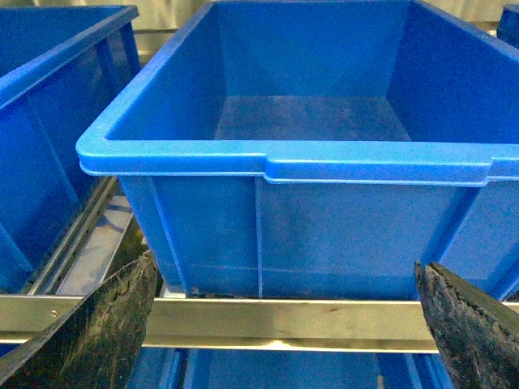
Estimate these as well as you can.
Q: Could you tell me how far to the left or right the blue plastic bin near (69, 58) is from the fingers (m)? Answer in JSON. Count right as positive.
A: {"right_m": -0.221}
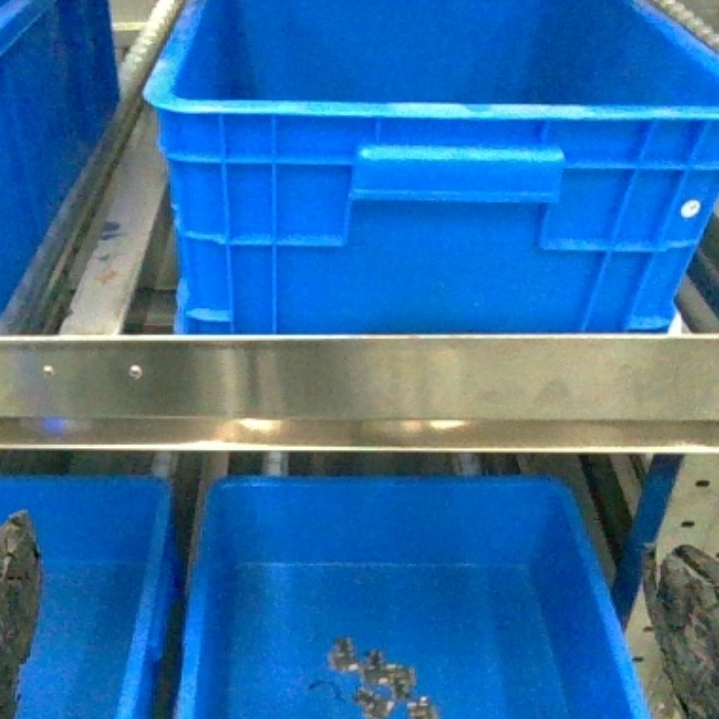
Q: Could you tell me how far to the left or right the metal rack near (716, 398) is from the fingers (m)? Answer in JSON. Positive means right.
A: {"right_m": 0.252}
